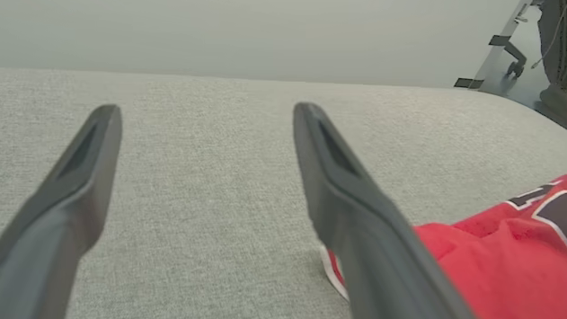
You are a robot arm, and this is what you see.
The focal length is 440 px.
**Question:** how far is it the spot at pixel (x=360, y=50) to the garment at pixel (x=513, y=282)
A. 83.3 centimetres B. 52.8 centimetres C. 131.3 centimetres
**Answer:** B

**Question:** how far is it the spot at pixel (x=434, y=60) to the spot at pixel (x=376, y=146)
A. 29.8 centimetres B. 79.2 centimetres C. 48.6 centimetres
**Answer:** C

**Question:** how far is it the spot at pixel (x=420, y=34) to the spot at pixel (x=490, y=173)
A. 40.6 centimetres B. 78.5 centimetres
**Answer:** A

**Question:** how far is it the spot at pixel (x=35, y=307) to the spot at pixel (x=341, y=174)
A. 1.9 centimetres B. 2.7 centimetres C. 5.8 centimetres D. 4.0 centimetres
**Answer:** C

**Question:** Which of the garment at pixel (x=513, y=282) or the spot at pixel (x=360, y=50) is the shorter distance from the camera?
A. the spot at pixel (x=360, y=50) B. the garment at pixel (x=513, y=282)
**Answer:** B

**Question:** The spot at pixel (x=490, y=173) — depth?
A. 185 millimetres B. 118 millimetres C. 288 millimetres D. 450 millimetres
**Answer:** D

